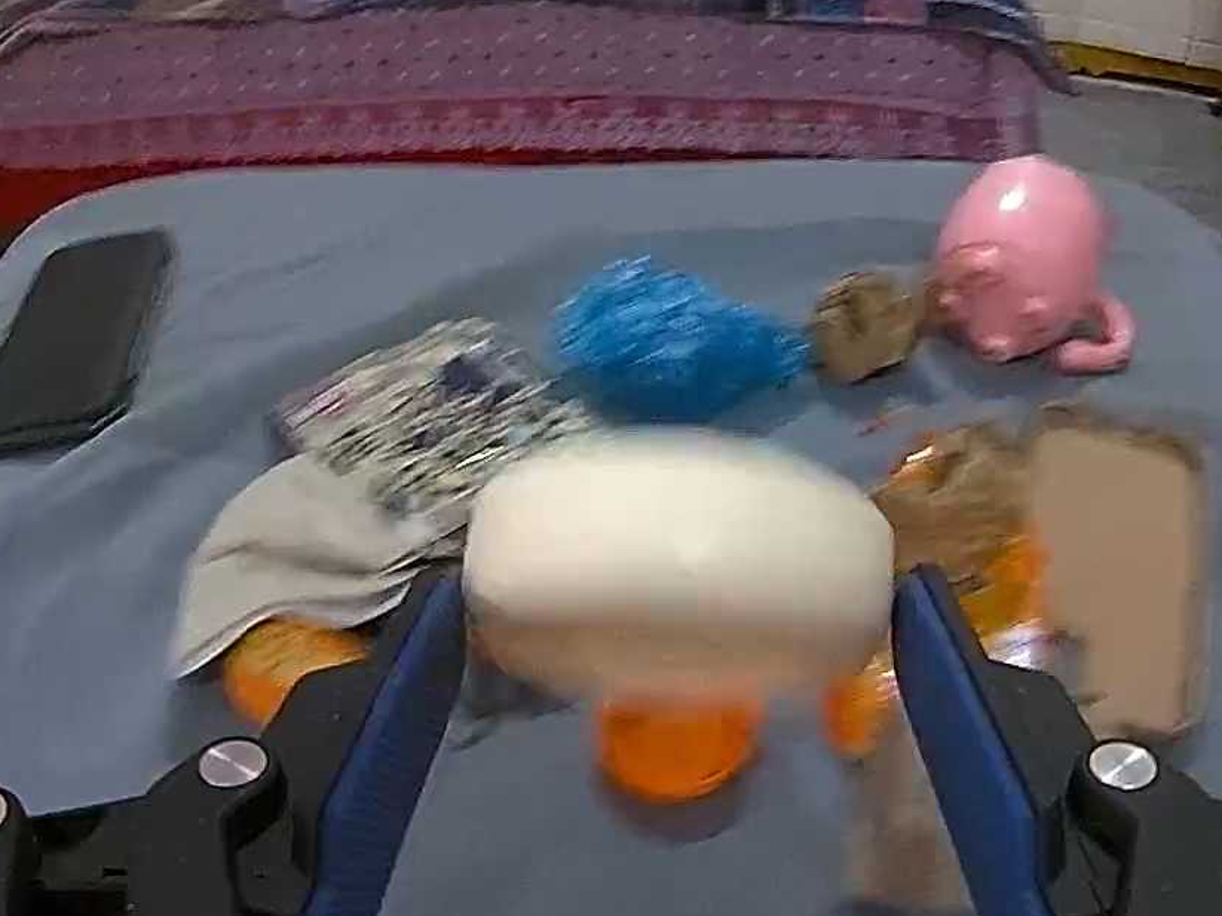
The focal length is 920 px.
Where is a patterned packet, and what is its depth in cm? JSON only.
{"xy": [431, 420], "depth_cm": 32.2}
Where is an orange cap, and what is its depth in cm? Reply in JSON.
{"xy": [676, 747], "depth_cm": 23.0}
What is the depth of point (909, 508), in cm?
26.6
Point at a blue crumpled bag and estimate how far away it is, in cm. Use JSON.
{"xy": [668, 354], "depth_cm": 33.1}
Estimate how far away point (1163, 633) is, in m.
0.262
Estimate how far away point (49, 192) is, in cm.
128.6
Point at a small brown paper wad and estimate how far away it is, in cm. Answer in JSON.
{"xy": [869, 327], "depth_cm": 36.2}
